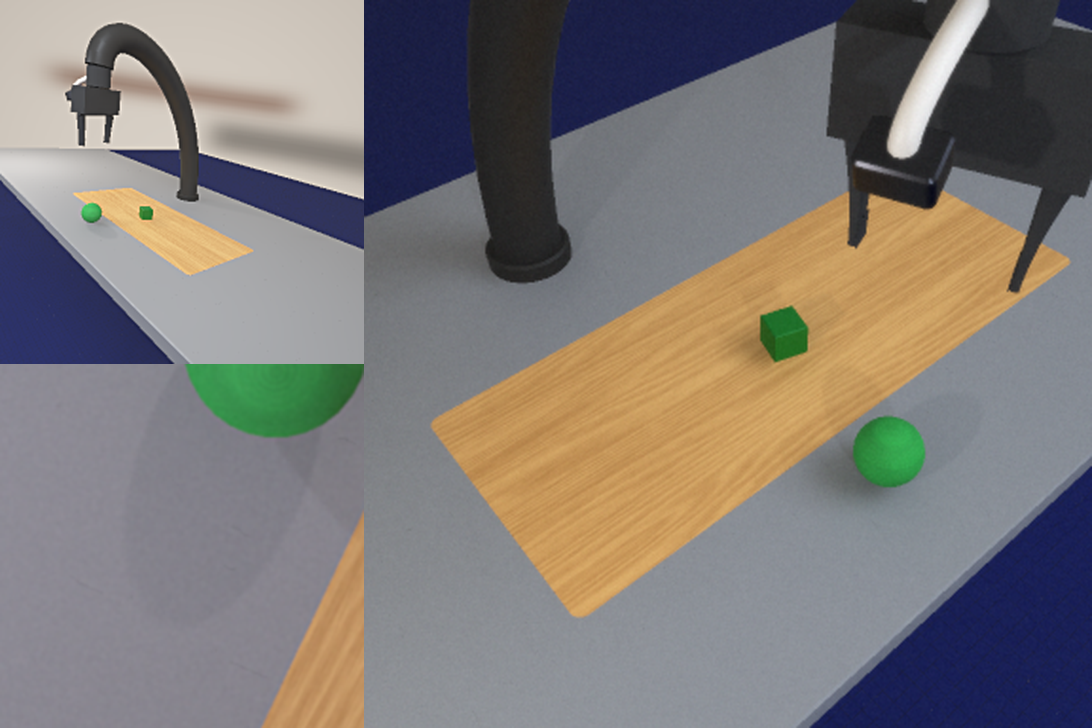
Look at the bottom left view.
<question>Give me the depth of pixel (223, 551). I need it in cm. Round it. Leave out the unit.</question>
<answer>37</answer>
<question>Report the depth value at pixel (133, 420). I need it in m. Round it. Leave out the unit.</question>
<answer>0.35</answer>
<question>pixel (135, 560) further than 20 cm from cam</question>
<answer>Yes.</answer>
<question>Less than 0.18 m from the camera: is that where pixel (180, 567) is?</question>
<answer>No.</answer>
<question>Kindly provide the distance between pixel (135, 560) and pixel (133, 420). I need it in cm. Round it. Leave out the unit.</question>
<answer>5</answer>
